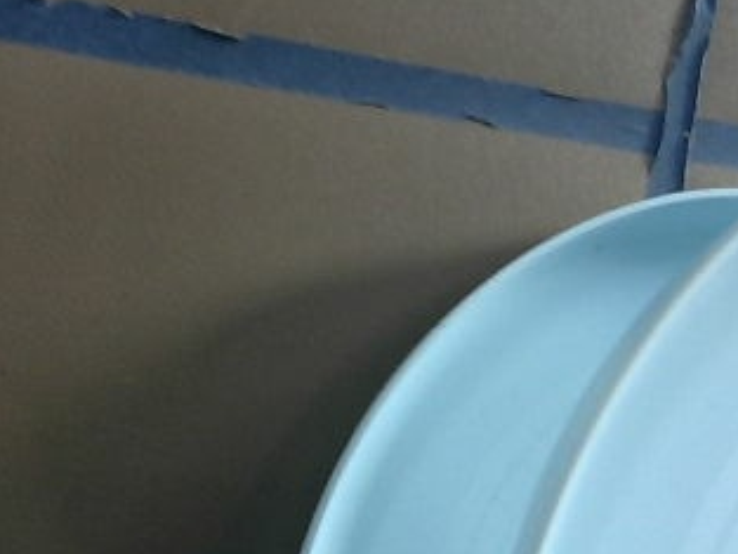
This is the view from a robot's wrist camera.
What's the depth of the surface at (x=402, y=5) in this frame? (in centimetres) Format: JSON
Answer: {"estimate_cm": 20.9}
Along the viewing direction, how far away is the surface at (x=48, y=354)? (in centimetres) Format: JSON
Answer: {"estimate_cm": 19.7}
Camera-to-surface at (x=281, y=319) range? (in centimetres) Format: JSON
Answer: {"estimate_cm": 20.9}
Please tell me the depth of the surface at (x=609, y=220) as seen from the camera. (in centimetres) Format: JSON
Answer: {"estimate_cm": 20.9}
